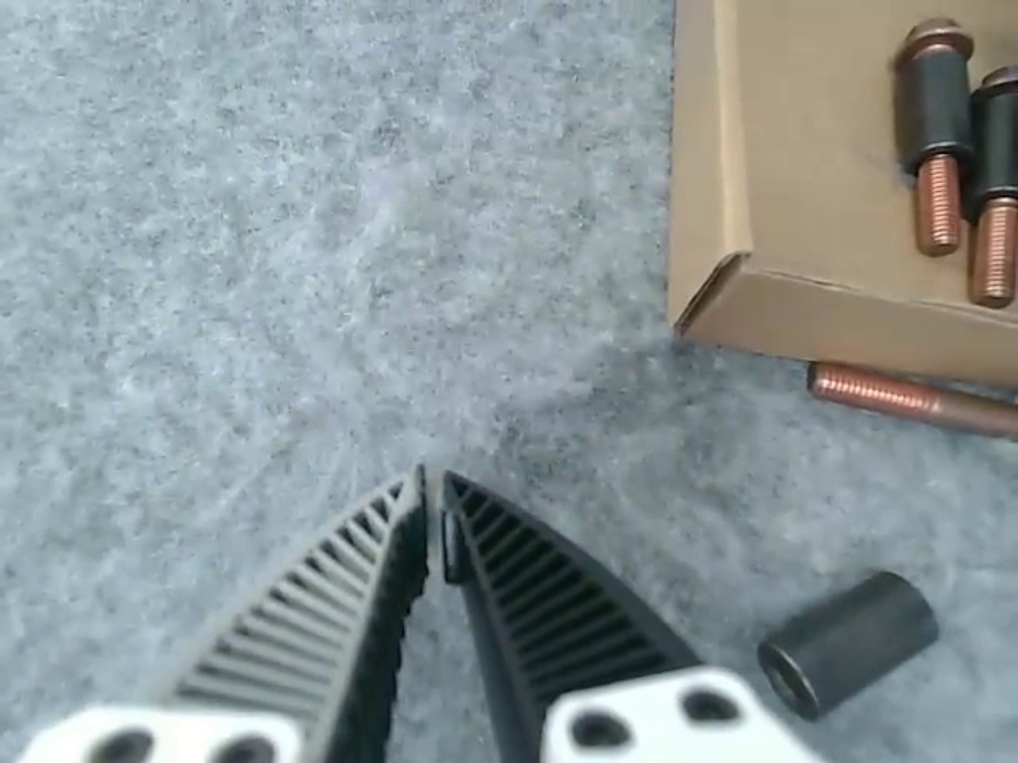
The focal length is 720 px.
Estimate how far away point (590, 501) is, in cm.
16.3
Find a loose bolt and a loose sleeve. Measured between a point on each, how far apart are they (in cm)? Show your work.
Loose bolt: pixel (901, 398), depth ≈ 17.2 cm
Loose sleeve: pixel (845, 642), depth ≈ 14.4 cm
Difference in the image plane ≈ 5.5 cm
Depth difference = 17.2 − 14.4 = 2.8 cm
Distance = √(difference in the image plane² + depth difference²) = √(5.5² + 2.8²) = 6.2 cm
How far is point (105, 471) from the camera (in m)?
0.159
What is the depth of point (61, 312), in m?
0.172
